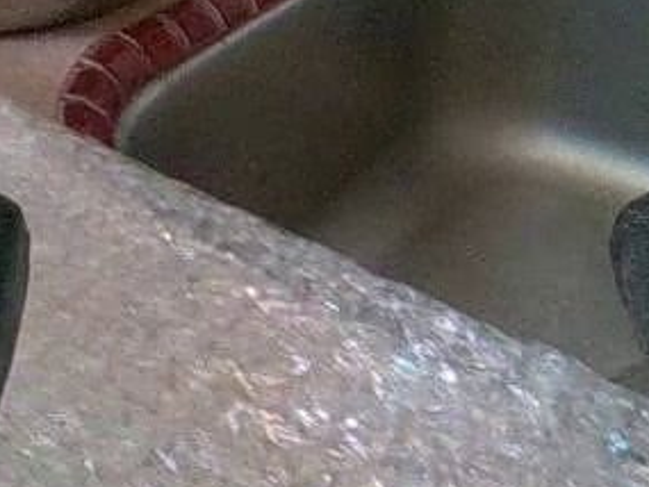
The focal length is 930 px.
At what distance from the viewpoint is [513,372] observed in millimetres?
160

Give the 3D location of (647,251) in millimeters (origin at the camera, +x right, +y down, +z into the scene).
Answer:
(33, 1, 97)

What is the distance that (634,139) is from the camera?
0.481 meters

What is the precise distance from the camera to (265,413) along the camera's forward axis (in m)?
0.152

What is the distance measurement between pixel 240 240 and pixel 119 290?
27 millimetres

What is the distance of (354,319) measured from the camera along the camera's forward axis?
0.169m

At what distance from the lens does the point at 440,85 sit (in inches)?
18.79

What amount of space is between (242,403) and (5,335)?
68mm

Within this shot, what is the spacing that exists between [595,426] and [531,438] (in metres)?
0.011

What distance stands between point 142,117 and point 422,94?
209 mm

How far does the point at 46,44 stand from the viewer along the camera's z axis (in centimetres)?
29.2

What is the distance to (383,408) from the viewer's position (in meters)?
0.154

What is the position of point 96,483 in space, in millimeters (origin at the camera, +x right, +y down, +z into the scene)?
(-35, 36, 142)

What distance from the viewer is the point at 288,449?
0.482 ft

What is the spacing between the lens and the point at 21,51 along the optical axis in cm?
28.9

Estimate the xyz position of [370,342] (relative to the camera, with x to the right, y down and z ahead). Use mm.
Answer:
(7, 17, 164)

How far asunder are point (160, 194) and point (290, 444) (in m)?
0.073

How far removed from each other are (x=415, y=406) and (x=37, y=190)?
3.86 inches
